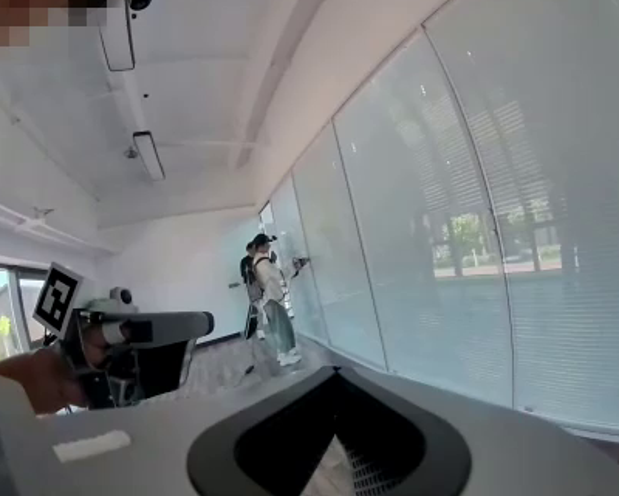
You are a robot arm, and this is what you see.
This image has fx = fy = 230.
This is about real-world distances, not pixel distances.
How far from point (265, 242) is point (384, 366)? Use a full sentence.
The segment joining point (384, 366) and point (265, 242) has a length of 1.87 metres.

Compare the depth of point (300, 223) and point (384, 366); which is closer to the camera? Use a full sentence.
Between point (384, 366) and point (300, 223), the nearer to the camera turns out to be point (384, 366).

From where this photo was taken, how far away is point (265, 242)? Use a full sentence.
The depth of point (265, 242) is 2.81 metres.

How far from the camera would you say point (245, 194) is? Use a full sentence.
The camera sees point (245, 194) at a depth of 4.42 metres.

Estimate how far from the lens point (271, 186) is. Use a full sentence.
The picture puts point (271, 186) at a depth of 3.43 metres.

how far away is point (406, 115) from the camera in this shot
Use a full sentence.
From where the picture was taken, point (406, 115) is about 1.24 metres away.

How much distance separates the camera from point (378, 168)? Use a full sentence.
The distance from the camera to point (378, 168) is 1.54 metres.

